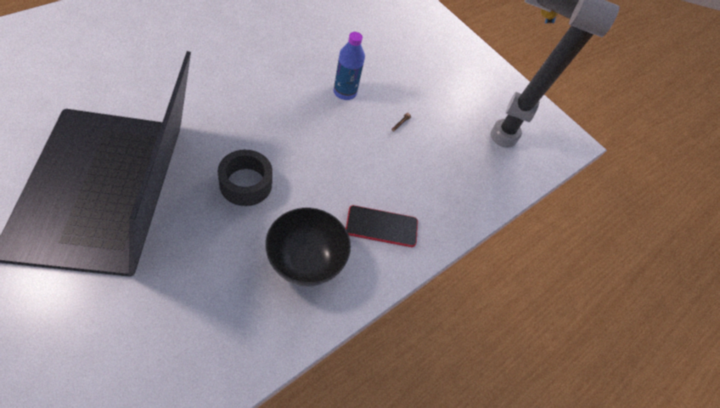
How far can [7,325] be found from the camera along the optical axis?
824 mm

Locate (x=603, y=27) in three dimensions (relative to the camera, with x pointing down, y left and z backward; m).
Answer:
(-0.284, -0.393, -0.811)

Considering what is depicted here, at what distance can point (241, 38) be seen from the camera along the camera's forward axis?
1.26 metres

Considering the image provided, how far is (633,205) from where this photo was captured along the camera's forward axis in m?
2.09

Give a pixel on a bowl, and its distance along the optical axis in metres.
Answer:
(307, 246), 0.985 metres

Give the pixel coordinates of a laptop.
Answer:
(94, 190)

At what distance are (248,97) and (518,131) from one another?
64.3cm

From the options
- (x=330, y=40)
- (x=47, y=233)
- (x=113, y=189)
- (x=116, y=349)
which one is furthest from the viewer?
(x=330, y=40)

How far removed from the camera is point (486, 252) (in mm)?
1852

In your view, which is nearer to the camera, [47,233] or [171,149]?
[47,233]

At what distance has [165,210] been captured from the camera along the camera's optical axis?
38.61 inches

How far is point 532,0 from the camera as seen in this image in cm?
104.8

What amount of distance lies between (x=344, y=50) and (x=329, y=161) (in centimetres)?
24.8

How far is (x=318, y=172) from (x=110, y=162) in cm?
41.7

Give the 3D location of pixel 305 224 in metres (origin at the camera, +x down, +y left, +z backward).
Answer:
(0.041, 0.107, -0.984)

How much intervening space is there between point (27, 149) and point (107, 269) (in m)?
0.33

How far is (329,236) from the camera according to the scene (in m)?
0.98

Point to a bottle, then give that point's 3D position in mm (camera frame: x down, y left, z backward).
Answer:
(349, 68), at (-304, 24, -1127)

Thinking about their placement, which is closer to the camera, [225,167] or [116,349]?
[116,349]

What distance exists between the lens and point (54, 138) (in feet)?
3.31
